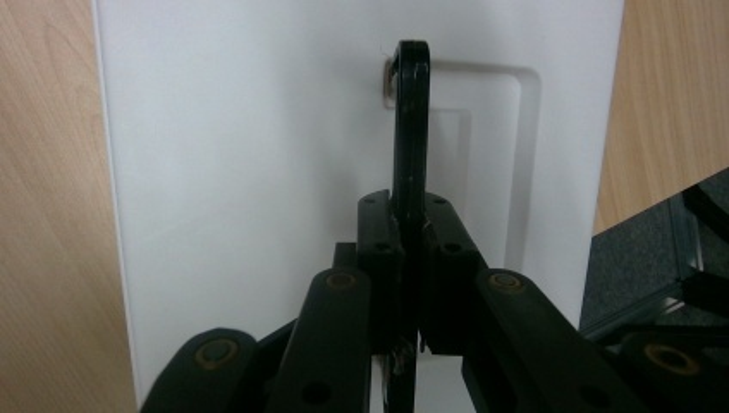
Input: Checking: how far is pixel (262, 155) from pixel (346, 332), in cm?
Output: Somewhere around 17.3cm.
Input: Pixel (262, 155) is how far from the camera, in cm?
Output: Maybe 21.7cm.
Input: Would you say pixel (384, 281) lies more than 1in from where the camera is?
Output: Yes.
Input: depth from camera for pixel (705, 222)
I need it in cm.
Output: The camera is 104.4cm from pixel (705, 222).
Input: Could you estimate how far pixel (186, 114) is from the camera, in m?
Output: 0.204m from the camera.
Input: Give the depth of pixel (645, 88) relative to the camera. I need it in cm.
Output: I'd say 27.2cm.
